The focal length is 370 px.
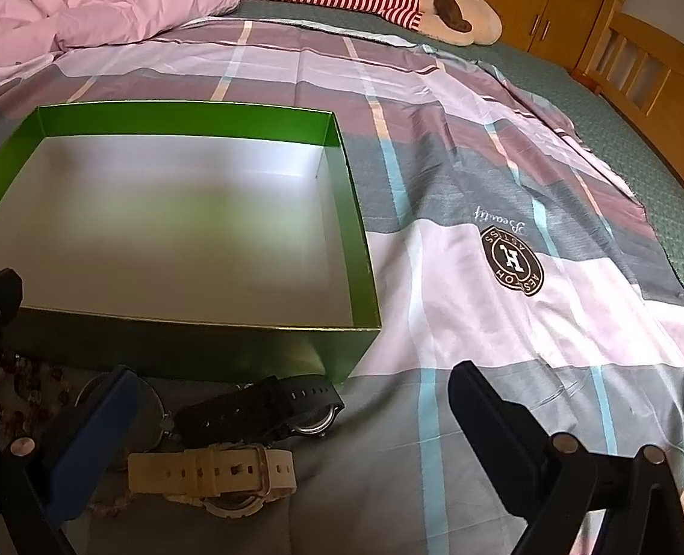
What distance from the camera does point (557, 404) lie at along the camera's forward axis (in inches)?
9.55

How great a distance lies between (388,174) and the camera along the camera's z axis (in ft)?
1.22

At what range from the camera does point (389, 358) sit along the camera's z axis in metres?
0.25

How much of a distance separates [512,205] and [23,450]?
456 mm

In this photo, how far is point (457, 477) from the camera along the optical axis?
206mm

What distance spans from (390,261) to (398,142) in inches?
7.71

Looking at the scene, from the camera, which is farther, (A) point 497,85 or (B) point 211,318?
(A) point 497,85

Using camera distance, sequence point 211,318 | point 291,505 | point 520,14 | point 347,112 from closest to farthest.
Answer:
point 291,505
point 211,318
point 347,112
point 520,14

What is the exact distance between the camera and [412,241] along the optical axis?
30.3 centimetres

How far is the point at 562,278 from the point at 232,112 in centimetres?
35.7

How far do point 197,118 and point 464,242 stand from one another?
9.93 inches

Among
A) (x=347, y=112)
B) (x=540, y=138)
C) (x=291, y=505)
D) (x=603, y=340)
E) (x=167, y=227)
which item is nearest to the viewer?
(x=291, y=505)

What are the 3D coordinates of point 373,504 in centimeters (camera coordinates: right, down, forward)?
(2.2, 13.1, 18.6)

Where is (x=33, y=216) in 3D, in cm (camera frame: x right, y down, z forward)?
(-26.2, -5.1, 23.4)

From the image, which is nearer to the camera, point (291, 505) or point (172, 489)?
point (172, 489)

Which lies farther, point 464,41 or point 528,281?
point 464,41

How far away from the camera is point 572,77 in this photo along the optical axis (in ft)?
3.83

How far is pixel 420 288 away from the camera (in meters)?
0.28

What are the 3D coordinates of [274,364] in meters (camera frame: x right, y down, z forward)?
(-0.035, 0.046, 0.191)

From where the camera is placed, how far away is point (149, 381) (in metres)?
0.20

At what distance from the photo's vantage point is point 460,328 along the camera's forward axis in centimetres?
27.4

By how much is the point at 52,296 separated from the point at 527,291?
0.40m

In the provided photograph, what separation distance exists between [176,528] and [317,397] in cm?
10.9
